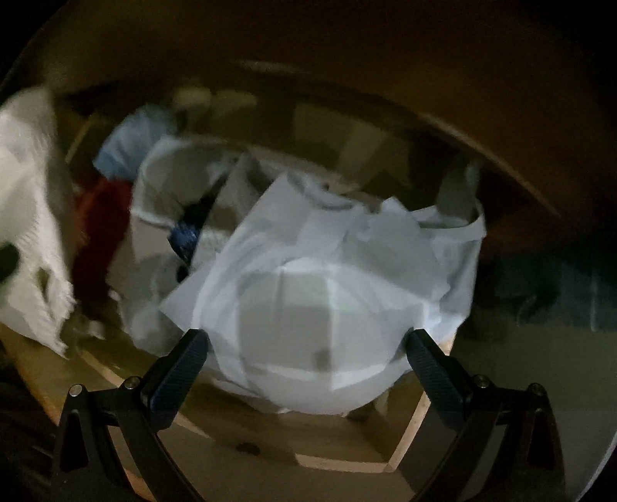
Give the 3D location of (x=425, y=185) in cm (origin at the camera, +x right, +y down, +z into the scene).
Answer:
(12.7, -8.1, 22.3)

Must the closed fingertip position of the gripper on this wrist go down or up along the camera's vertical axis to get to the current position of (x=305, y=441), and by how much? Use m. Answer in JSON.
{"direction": "down", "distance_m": 0.108}

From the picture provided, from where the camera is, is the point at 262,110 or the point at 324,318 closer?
the point at 324,318

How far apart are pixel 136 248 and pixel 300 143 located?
0.20 metres

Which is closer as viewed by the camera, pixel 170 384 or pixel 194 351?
pixel 170 384

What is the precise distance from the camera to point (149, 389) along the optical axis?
0.206 ft

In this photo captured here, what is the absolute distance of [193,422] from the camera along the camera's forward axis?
13.0 centimetres

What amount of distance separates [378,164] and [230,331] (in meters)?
0.21

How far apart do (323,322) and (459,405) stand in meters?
0.08

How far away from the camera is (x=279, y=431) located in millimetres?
156

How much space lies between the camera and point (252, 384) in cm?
12.2

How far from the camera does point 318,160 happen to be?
22.4 cm

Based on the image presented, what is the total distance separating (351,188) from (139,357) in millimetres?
267

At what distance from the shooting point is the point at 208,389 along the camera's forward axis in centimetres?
18.3

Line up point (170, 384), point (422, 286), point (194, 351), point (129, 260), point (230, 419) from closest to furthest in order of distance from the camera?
1. point (170, 384)
2. point (194, 351)
3. point (422, 286)
4. point (230, 419)
5. point (129, 260)

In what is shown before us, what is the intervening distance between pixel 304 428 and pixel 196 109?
356 millimetres

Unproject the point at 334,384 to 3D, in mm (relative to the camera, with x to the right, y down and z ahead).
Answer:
(15, 68, 118)

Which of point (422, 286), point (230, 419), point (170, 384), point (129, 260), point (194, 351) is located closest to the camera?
point (170, 384)

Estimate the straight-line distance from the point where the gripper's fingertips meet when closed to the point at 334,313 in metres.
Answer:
0.02

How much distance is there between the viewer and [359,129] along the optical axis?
22.3cm

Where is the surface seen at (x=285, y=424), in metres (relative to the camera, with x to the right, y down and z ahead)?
(-0.019, 0.140, 0.169)

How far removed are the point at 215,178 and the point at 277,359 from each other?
0.18 metres

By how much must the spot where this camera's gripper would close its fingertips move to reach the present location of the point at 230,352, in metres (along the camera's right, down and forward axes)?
(-0.044, 0.014, -0.008)

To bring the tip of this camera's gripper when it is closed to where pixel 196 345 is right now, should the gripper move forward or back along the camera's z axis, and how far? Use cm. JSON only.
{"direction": "back", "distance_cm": 2.6}

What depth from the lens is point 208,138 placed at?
22.1 centimetres

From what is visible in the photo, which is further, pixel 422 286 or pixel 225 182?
pixel 225 182

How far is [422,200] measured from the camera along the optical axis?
22.5 cm
